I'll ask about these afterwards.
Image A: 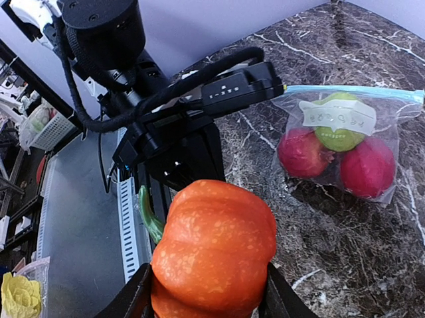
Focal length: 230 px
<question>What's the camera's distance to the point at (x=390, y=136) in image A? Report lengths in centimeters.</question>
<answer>approximately 21.5 centimetres</answer>
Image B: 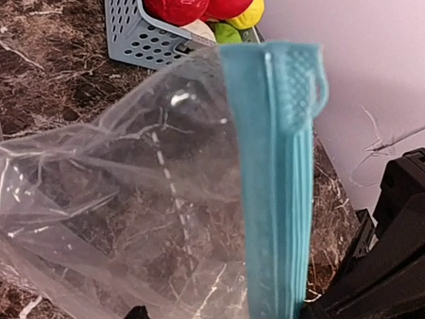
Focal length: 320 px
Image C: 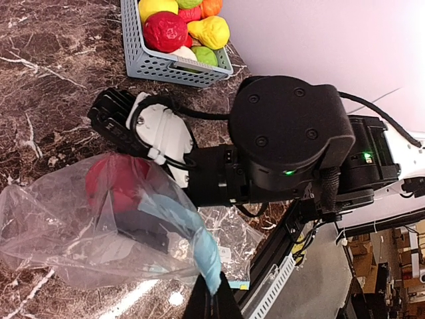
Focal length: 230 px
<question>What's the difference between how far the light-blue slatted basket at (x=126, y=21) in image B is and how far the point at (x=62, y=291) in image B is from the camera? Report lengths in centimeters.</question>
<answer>approximately 9.0 centimetres</answer>
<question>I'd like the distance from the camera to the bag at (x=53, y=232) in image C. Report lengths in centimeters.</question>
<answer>approximately 22.1 centimetres</answer>
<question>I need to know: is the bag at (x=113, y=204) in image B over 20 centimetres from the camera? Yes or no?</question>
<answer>yes</answer>
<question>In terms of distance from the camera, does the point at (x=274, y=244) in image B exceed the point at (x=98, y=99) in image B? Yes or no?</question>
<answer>no</answer>
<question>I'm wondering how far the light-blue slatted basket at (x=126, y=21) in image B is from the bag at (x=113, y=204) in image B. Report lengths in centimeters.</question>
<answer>approximately 18.8 centimetres</answer>
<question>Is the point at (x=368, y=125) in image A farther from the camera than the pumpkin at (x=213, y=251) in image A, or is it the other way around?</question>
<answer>the point at (x=368, y=125) in image A</answer>
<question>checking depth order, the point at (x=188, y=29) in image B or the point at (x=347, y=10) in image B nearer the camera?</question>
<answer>the point at (x=188, y=29) in image B</answer>
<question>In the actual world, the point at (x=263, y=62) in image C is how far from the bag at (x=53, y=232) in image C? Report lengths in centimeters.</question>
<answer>approximately 74.5 centimetres</answer>
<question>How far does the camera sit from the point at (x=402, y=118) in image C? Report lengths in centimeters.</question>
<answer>approximately 49.0 centimetres</answer>
